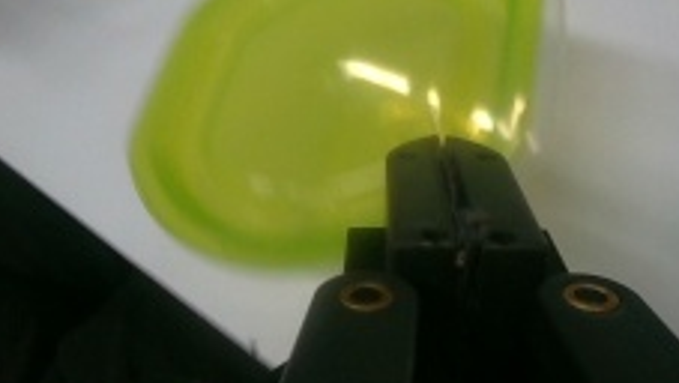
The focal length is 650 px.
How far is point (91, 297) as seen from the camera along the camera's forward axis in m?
0.333

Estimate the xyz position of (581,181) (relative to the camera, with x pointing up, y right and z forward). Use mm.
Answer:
(3, 69, 182)

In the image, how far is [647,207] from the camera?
0.171m

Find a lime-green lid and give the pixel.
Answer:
(342, 88)

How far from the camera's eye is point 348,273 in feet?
0.258

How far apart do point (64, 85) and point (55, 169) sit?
48 millimetres

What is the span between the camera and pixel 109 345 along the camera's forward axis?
299 mm

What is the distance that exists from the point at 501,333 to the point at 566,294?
11 millimetres

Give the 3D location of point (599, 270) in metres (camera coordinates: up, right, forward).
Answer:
(-0.021, 0.069, 0.168)

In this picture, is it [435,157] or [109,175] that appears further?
[109,175]

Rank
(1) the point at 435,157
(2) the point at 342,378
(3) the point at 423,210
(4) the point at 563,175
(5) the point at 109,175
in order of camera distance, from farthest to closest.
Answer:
(5) the point at 109,175 → (4) the point at 563,175 → (1) the point at 435,157 → (3) the point at 423,210 → (2) the point at 342,378

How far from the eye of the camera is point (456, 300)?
8.0 cm

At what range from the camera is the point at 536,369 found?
0.238 feet

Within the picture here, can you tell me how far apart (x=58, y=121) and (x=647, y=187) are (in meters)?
0.238

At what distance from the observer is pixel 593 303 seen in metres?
0.072

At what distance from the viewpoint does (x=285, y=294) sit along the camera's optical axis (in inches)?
7.98

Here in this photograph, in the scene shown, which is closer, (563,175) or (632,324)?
(632,324)

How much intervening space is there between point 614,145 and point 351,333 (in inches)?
5.60
